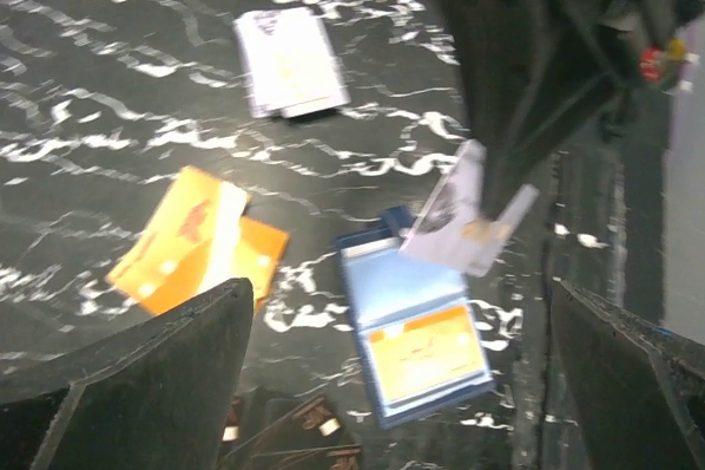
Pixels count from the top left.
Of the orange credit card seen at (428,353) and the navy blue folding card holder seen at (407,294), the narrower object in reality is the orange credit card.
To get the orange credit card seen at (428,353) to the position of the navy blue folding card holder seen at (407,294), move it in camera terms 17 millimetres to the left, 48 millimetres up and 2 millimetres forward.
